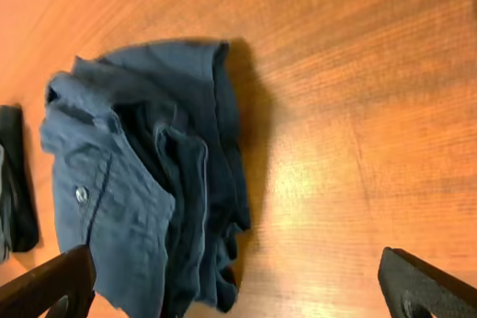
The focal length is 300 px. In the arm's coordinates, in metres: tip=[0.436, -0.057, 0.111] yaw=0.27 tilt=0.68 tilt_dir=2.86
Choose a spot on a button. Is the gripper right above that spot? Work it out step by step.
Button: pixel (82, 195)
Going straight down, the gripper lands at: (350, 191)
Offset right in the image ≈ -0.207 m
Offset up in the image ≈ -0.018 m
Image right, in the arm's axes = (cos(yaw), sin(yaw)) = (cos(0.27), sin(0.27)) = (0.964, 0.267)
Image up, in the arm's axes = (-sin(yaw), cos(yaw)) = (-0.267, 0.964)
Move = offset right × image right + offset up × image up = -0.207 × (0.964, 0.267) + (-0.018) × (-0.267, 0.964) = (-0.195, -0.073) m
Goal = tip + move = (0.436, -0.057) + (-0.195, -0.073) = (0.241, -0.130) m
Length of the move = √((-0.195)² + (-0.073)²) = 0.208 m
Lined up (within 0.02 m)? 0.208 ≥ 0.02, so no
